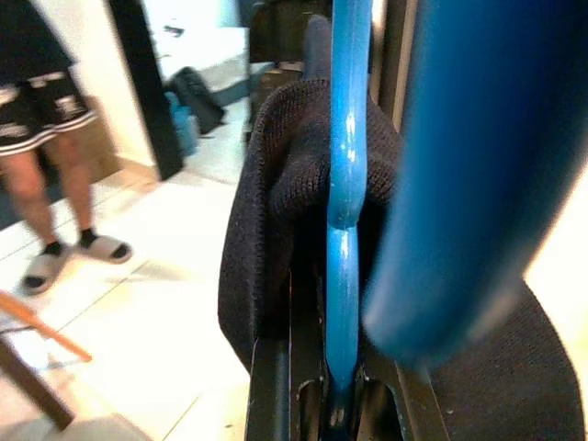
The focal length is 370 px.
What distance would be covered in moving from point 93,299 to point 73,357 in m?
0.218

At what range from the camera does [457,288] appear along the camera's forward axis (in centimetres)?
6.1

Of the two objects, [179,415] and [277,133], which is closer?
[277,133]

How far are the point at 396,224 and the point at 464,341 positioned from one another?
2.5cm

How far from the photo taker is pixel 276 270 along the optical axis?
0.247ft

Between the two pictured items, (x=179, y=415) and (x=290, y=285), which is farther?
(x=179, y=415)

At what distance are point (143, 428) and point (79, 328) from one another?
0.433m

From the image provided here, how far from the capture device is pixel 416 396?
0.061m

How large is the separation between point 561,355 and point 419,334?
0.067 meters

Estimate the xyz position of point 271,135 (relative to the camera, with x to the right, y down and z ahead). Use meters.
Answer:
(-0.005, -0.017, 0.083)

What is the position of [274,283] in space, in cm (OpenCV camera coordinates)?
(-0.4, 1.4, 7.6)

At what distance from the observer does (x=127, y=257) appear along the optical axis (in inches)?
53.91

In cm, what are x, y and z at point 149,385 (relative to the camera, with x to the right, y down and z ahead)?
(-37.3, 44.8, 95.8)

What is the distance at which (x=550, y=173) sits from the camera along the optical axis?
0.056 metres

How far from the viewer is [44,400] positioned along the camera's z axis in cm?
88.3

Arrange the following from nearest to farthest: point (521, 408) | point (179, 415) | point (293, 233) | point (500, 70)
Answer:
point (500, 70), point (293, 233), point (521, 408), point (179, 415)

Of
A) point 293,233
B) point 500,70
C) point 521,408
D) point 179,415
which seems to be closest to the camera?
point 500,70

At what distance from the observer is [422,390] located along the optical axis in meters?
0.062

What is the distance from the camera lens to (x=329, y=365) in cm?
6.3

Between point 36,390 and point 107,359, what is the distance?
0.610 feet

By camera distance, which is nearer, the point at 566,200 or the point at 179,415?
the point at 566,200

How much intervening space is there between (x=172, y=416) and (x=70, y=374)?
35.0 centimetres

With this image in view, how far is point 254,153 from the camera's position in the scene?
0.270ft
